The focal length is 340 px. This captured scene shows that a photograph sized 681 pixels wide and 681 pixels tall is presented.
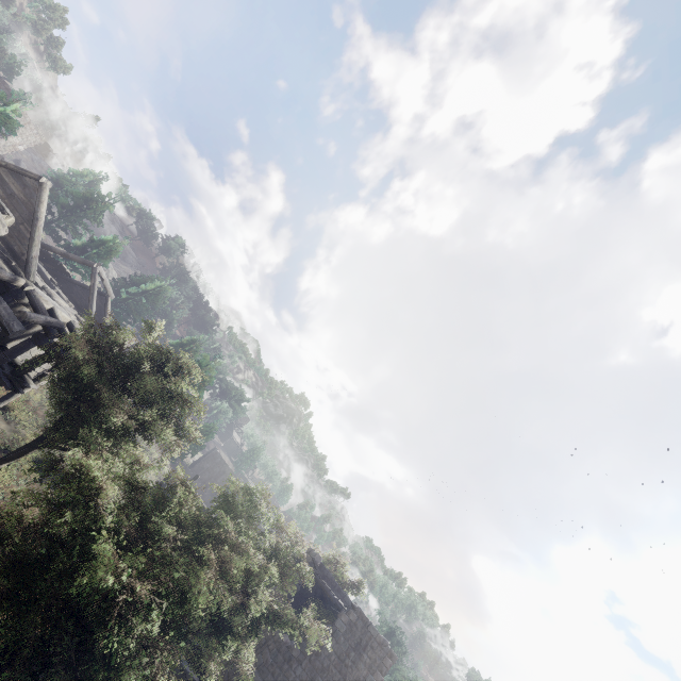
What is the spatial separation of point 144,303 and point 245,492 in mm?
37653

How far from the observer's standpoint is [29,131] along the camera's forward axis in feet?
127

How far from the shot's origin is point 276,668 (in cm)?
1803

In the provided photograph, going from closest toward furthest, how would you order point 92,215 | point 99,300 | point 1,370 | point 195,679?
point 1,370
point 195,679
point 99,300
point 92,215

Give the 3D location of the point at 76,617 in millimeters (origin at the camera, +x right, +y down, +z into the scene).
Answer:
(-6352, 6659, 8180)

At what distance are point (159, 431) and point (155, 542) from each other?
6435 mm

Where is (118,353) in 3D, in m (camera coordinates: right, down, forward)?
(-10.64, 0.64, 16.33)

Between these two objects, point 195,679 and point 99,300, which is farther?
point 99,300

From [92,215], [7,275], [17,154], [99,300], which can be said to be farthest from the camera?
[17,154]

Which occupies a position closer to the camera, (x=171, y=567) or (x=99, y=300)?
(x=171, y=567)

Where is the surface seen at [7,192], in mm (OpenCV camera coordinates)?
(-15808, -7057, 16188)

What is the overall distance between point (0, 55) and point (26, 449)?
8534 centimetres

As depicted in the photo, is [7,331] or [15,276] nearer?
[7,331]

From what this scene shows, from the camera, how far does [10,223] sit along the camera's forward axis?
9.83 meters

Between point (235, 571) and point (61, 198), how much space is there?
44.5 meters

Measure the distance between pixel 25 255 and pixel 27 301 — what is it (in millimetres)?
2122

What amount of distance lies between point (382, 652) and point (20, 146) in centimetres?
5988

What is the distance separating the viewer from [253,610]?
10781 mm

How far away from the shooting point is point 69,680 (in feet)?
24.2

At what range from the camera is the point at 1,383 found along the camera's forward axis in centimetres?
1480

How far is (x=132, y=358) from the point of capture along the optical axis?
16.2m

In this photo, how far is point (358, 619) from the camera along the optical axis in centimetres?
2006

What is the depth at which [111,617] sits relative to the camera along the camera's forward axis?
260 inches
